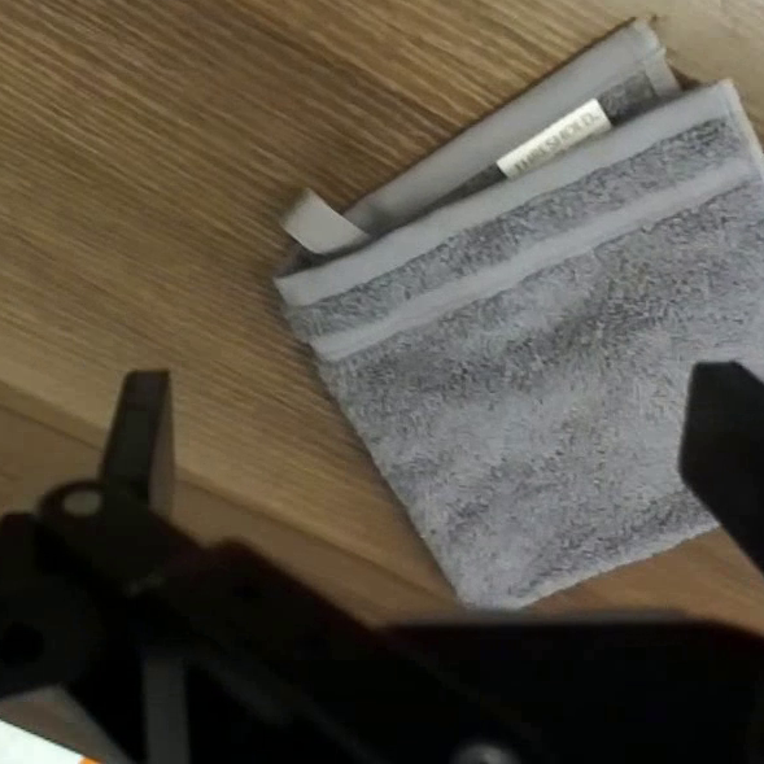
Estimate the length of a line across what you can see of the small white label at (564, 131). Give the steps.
True size ≈ 4.1 cm
Edge pixels: (497, 165), (605, 111)
Apparent size = √((605 − 497)² + (165 − 111)²) = 121 px
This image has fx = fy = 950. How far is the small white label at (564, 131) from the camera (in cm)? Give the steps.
Depth = focal length × true size ÷ apparent size = 950 × 4.1 ÷ 121 = 32.2 cm
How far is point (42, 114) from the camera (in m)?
0.353
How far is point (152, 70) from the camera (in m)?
0.345
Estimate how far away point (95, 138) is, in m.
0.355
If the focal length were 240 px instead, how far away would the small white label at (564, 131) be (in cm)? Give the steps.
Depth = focal length × true size ÷ apparent size = 240 × 4.1 ÷ 121 = 8.1 cm
